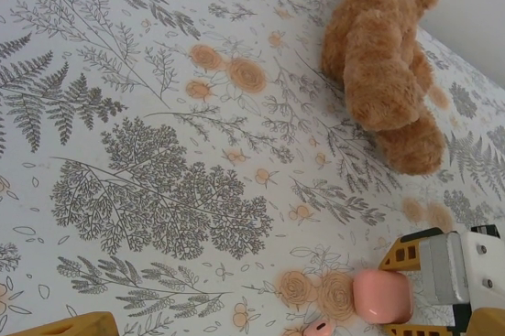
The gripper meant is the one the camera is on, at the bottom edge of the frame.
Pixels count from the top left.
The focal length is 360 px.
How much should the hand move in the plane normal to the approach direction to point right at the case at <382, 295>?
right by 3.1 in / down by 5.3 in
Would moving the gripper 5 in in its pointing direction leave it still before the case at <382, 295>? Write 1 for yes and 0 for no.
1
